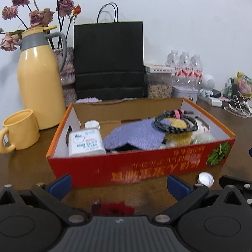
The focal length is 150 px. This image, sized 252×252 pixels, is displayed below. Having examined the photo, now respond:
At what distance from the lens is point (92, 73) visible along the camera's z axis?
510 millimetres

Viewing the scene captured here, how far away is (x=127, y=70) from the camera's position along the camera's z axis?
51.6cm

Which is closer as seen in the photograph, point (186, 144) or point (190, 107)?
point (186, 144)

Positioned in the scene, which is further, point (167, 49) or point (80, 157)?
point (167, 49)

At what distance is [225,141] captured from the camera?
216 millimetres

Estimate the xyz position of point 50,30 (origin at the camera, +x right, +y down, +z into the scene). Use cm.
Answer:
(-31.9, -43.2, 48.3)

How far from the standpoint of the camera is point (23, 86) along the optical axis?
330 mm

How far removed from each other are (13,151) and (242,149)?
0.613 meters

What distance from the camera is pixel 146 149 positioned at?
233mm

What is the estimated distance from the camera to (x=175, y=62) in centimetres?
59.9

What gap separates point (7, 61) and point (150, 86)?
27.45 inches

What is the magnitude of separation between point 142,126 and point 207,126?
16.2cm

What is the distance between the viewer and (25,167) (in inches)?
9.94

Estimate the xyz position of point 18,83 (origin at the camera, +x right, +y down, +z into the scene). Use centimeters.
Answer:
(-30.7, -13.4, 33.0)

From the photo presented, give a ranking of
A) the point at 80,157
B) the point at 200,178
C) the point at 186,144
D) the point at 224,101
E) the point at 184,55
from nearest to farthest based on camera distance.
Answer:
1. the point at 80,157
2. the point at 200,178
3. the point at 186,144
4. the point at 184,55
5. the point at 224,101

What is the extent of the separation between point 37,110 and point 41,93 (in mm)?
48

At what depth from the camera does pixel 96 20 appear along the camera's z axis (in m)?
0.496

